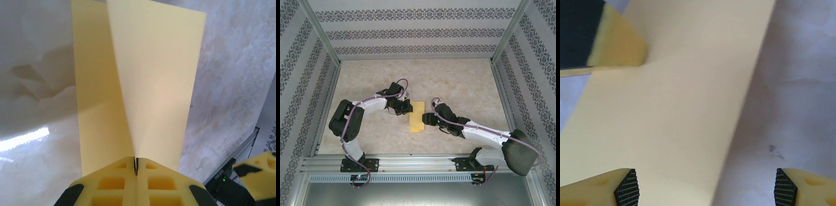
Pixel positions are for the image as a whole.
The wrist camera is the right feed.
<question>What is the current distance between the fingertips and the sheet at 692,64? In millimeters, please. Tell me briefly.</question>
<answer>The Euclidean distance from the gripper fingertips to the sheet at 692,64 is 89 millimeters.</answer>
